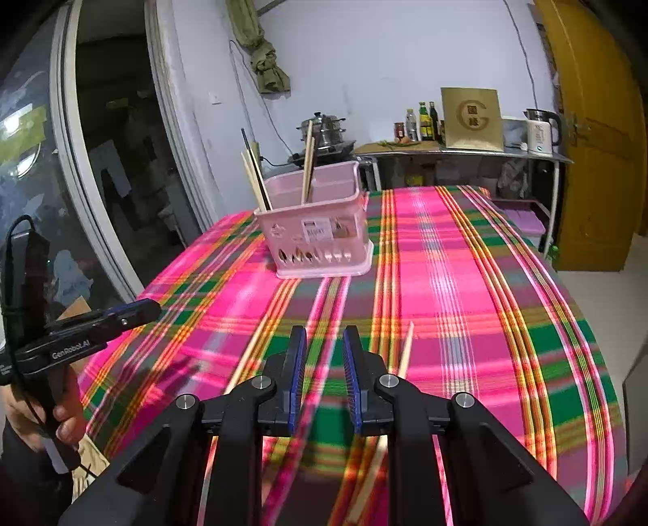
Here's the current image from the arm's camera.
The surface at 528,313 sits 20.0 centimeters from the camera.
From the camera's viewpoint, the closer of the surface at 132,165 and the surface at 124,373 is the surface at 124,373.
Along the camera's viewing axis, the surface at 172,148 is 111.6 centimeters out.
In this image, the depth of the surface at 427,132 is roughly 125.0 centimeters.
